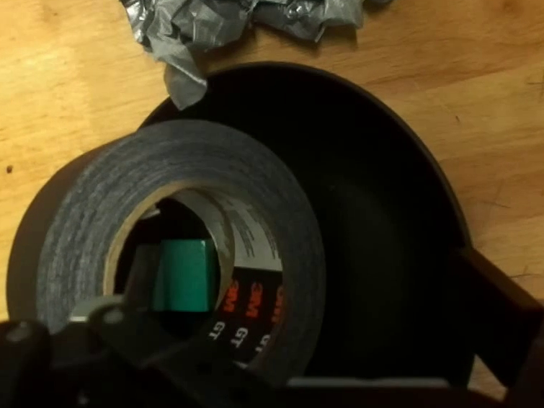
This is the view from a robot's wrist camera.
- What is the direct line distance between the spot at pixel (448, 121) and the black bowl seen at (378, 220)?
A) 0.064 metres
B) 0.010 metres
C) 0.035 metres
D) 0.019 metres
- A
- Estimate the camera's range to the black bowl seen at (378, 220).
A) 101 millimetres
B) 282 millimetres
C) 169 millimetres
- B
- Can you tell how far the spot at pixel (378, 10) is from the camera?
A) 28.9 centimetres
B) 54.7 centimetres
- A
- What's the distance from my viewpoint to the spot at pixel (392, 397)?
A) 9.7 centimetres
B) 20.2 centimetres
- A
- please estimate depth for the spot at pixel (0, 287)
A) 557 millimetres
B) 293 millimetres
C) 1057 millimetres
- B
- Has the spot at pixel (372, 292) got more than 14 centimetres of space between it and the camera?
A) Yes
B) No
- A
